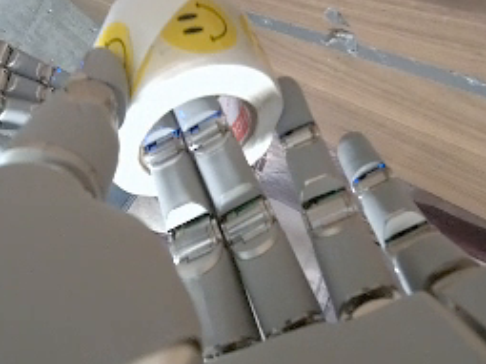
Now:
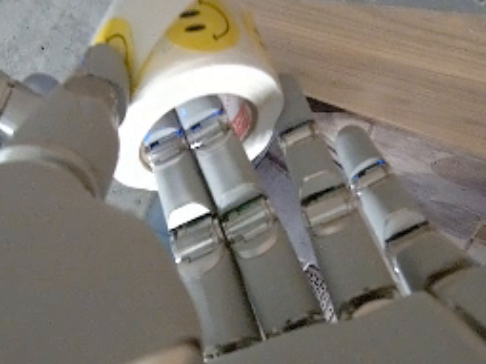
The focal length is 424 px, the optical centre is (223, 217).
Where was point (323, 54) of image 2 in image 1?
hidden
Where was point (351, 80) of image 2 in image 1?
hidden
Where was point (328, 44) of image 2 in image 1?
hidden
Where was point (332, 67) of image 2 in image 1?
hidden
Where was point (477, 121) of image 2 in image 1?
[349, 131]
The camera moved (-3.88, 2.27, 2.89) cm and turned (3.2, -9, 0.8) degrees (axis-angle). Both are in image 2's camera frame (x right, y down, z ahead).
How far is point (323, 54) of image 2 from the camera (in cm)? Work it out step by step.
Match in image 1: hidden, so can't triangulate
Depth by eye ≈ 48.5 cm
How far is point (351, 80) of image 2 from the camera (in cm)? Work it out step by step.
Match in image 1: hidden, so can't triangulate
Depth by eye ≈ 50.8 cm
